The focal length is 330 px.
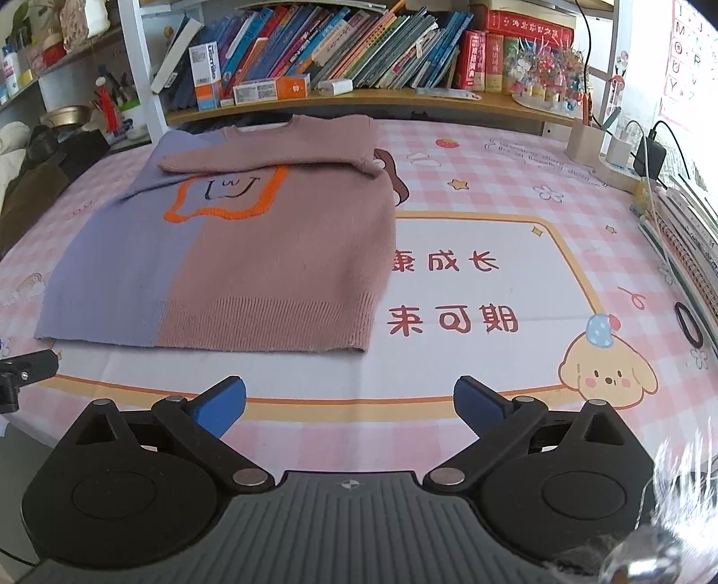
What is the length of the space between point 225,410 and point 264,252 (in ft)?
0.618

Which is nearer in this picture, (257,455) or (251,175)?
(257,455)

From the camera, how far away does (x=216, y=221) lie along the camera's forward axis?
1.020ft

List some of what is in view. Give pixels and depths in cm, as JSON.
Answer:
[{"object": "smooth printed tablecloth", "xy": [471, 202], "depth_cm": 33.5}]

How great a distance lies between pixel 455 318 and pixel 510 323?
43mm

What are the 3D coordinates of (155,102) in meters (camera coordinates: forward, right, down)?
(0.505, -0.389, -0.397)

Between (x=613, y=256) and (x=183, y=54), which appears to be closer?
(x=613, y=256)

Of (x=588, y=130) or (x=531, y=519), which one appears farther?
(x=588, y=130)

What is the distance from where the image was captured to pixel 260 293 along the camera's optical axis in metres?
0.243

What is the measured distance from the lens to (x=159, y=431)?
0.075m

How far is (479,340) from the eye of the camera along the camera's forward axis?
0.714ft

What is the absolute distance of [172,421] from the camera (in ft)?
0.243

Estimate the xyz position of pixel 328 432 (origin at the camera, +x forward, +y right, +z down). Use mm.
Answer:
(181, -12, 75)

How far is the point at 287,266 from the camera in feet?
0.858

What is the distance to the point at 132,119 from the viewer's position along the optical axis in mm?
574

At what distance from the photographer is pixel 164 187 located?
38.7cm

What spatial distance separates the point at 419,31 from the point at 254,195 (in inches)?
18.37

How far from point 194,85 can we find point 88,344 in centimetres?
60.5
